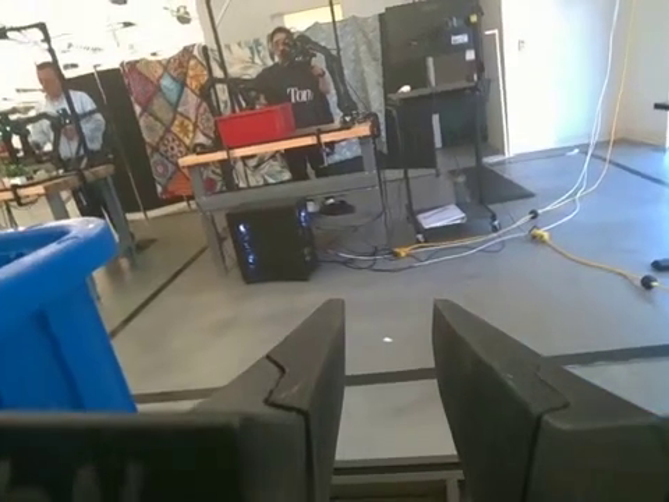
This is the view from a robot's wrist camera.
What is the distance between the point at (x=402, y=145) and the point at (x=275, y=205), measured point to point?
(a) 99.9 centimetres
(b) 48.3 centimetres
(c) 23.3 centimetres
(a) 99.9 centimetres
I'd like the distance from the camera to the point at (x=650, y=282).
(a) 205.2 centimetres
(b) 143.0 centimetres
(a) 205.2 centimetres
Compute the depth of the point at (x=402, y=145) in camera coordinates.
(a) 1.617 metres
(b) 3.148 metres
(b) 3.148 metres
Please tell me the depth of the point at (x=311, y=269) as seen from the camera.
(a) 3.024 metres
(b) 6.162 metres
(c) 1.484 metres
(a) 3.024 metres
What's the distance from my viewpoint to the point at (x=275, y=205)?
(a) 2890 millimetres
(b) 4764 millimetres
(a) 2890 millimetres
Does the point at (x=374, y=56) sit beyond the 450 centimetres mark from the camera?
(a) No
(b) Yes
(a) No
